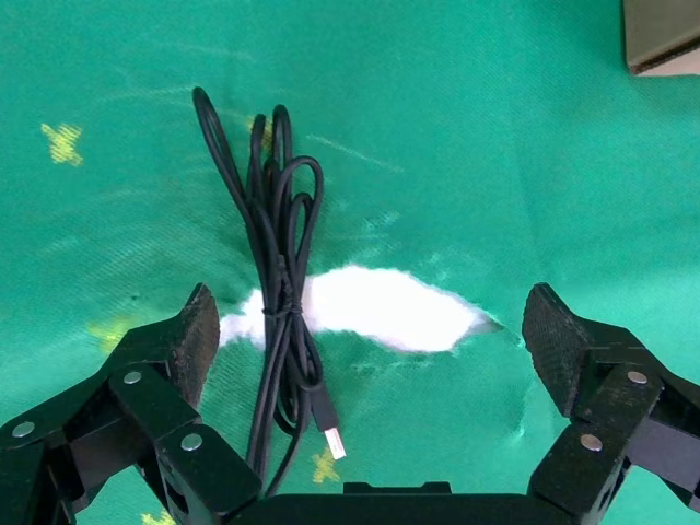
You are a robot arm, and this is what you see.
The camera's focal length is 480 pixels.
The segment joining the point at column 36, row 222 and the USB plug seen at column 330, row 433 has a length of 13 cm.
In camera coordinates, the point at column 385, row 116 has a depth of 18 cm.
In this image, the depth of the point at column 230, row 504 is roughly 7 cm.
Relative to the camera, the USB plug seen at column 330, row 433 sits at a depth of 18 cm.
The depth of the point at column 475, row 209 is 19 cm.
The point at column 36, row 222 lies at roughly 16 cm from the camera.
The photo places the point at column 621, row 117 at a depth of 19 cm.
